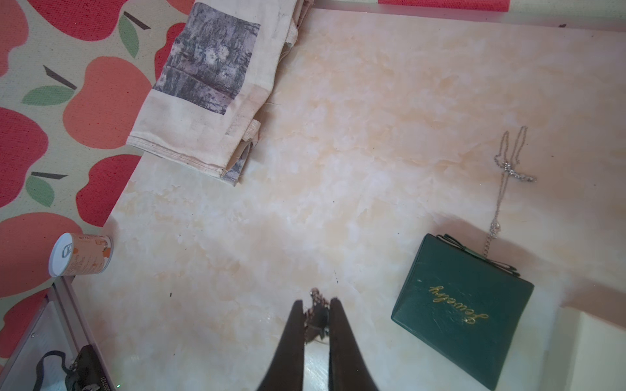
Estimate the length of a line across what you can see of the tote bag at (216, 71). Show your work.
Physical size: about 17.9 cm
Endpoints: (170, 53), (269, 93)
Apparent size = sqrt((269 - 170)^2 + (93 - 53)^2) = 107 px
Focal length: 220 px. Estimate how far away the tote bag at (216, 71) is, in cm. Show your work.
Depth = focal length * physical size / apparent size = 220 * 17.9 / 107 = 36.8 cm
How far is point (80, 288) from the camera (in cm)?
46.3
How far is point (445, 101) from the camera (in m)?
0.273
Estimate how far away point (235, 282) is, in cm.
32.3
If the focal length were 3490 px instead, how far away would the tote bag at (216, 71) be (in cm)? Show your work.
Depth = focal length * physical size / apparent size = 3490 * 17.9 / 107 = 583.8 cm
